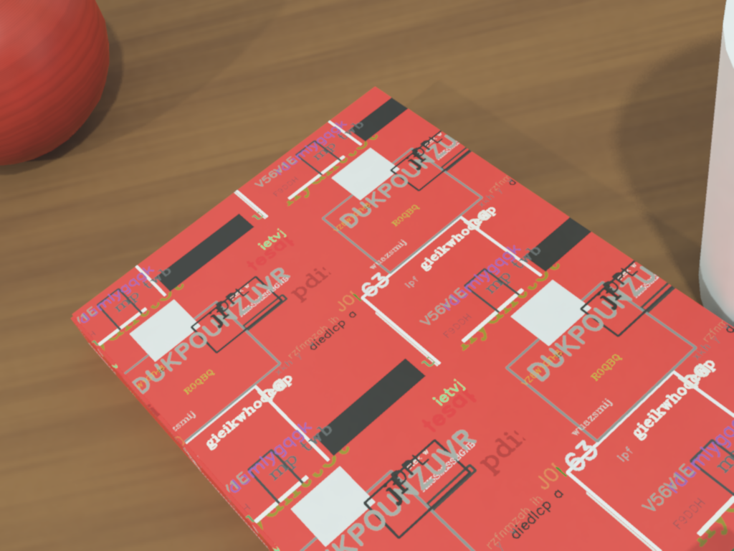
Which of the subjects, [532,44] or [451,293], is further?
[532,44]

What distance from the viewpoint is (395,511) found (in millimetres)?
258

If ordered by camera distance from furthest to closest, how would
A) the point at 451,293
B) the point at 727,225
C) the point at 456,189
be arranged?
the point at 456,189 > the point at 451,293 > the point at 727,225

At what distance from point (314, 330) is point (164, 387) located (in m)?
0.04

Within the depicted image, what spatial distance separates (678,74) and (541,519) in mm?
170

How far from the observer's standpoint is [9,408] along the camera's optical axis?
32.0 cm

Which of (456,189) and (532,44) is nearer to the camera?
(456,189)

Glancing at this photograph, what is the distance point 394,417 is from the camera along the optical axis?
274 millimetres

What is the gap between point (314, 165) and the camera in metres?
0.33

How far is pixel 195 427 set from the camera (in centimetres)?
28.4

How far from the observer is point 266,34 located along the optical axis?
402 millimetres

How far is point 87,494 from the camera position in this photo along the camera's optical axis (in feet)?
0.97

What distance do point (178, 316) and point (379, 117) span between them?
9.2 cm

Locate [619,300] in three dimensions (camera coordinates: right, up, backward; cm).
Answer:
(6.7, -0.7, -28.2)

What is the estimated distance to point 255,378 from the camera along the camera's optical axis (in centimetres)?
28.9

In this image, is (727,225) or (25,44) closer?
(727,225)

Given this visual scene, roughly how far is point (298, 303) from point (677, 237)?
0.11 m

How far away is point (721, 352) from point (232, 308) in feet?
0.44

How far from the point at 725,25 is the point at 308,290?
0.437ft

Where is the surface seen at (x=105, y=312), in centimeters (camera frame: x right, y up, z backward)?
(-7.7, -1.1, -31.3)

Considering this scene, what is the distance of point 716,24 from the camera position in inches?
14.17

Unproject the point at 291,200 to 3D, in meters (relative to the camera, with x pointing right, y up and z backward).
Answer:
(-0.023, 0.023, -0.326)

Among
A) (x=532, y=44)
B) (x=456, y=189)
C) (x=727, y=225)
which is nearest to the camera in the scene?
(x=727, y=225)
